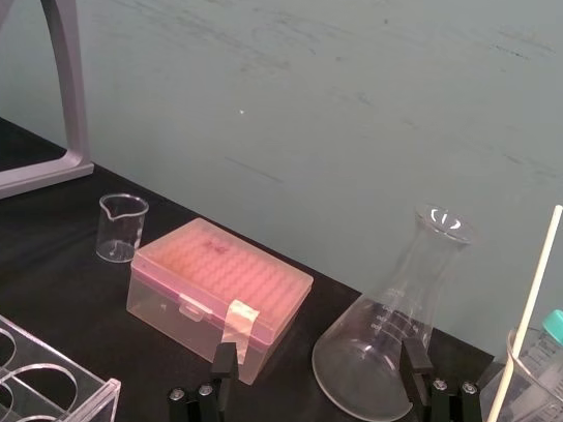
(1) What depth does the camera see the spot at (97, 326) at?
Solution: It's 0.293 meters away.
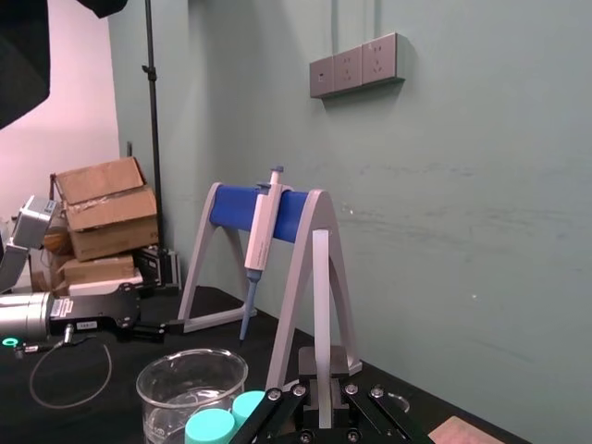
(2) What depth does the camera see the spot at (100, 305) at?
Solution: It's 0.448 meters away.
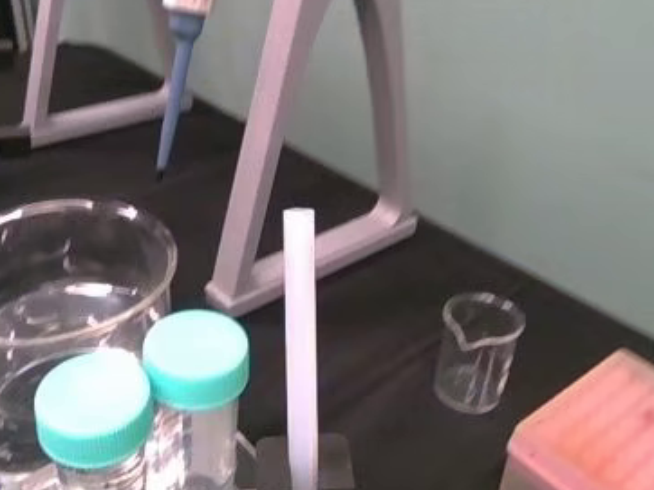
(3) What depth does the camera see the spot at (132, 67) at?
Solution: It's 0.770 meters away.
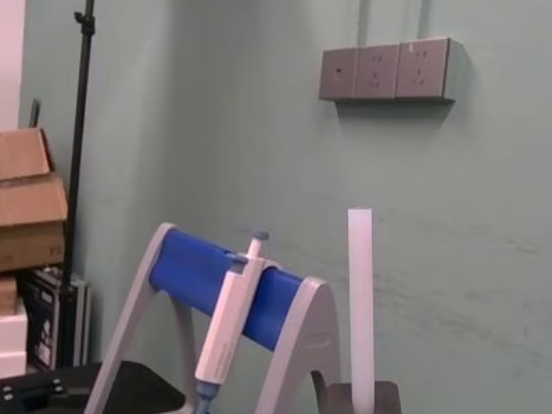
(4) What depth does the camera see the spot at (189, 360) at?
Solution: It's 0.744 meters away.
